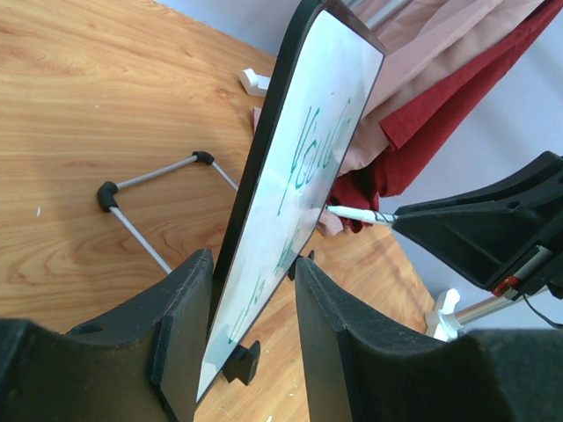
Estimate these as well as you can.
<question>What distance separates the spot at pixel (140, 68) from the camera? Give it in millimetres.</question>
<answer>391 mm</answer>
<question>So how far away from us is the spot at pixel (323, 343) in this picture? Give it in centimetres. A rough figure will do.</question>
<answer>9 cm</answer>
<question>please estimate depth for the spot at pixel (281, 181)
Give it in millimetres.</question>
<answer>163 mm</answer>
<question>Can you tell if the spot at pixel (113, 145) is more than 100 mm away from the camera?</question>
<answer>yes</answer>
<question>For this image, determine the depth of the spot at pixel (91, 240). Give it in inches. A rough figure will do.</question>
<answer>9 in</answer>
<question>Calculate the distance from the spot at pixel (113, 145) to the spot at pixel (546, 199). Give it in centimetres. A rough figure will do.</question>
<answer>32 cm</answer>
